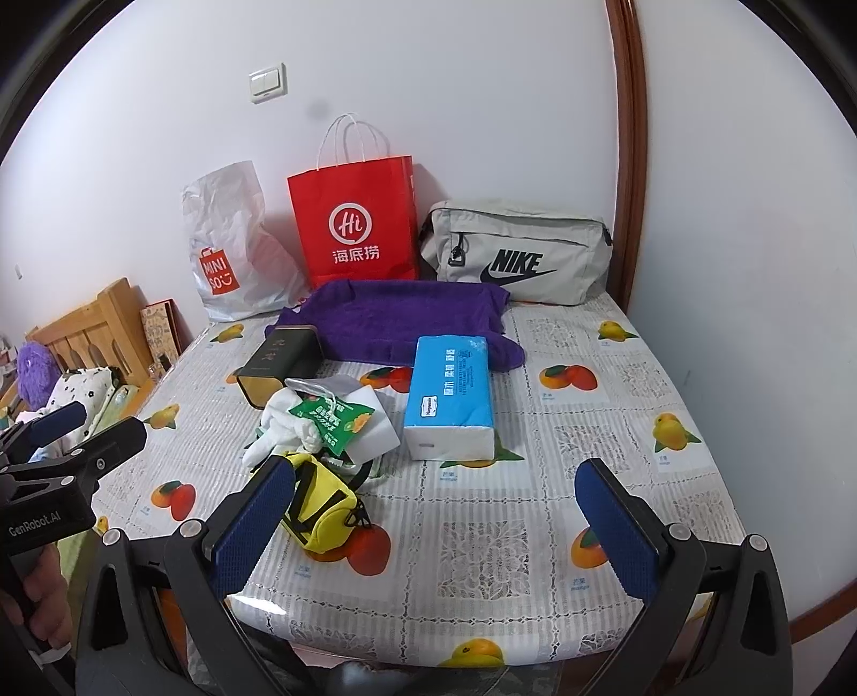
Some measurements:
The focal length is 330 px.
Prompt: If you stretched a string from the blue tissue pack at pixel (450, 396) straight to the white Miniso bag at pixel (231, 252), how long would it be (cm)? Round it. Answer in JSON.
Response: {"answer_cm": 50}

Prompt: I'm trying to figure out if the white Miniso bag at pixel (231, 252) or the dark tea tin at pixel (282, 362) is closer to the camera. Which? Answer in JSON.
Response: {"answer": "dark tea tin"}

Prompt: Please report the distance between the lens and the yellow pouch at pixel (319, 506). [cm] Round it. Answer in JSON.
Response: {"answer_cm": 27}

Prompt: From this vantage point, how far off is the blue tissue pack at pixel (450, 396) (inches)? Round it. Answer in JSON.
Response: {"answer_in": 13}

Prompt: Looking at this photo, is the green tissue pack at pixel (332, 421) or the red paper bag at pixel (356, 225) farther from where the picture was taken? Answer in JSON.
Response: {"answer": "red paper bag"}

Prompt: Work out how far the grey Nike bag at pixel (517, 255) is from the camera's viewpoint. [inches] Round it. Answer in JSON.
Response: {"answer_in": 22}

